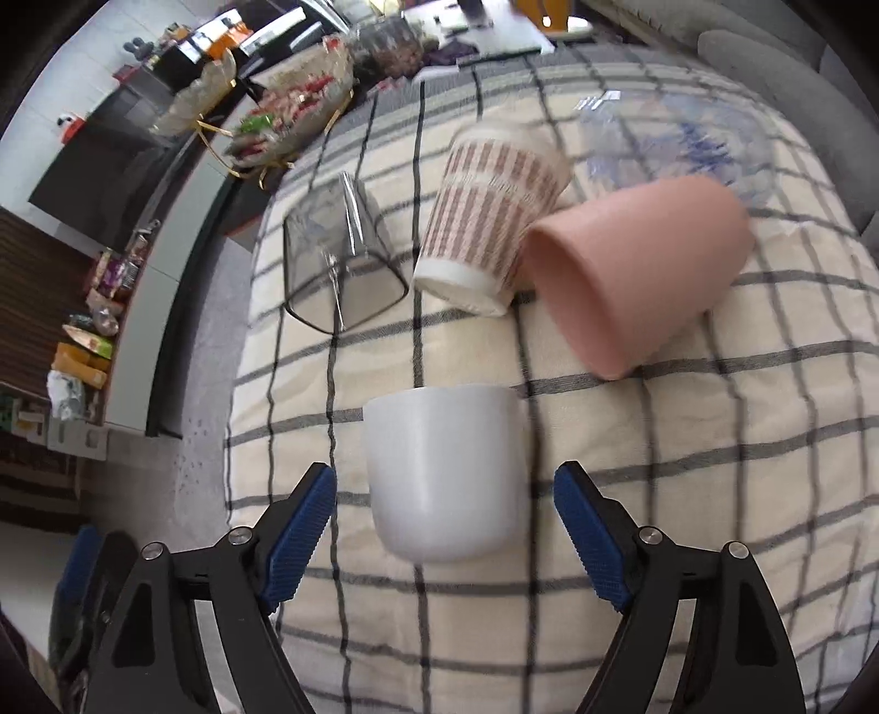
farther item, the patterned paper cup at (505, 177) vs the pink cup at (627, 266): patterned paper cup
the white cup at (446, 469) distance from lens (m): 0.11
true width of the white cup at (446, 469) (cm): 6
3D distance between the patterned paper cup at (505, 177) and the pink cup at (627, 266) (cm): 8
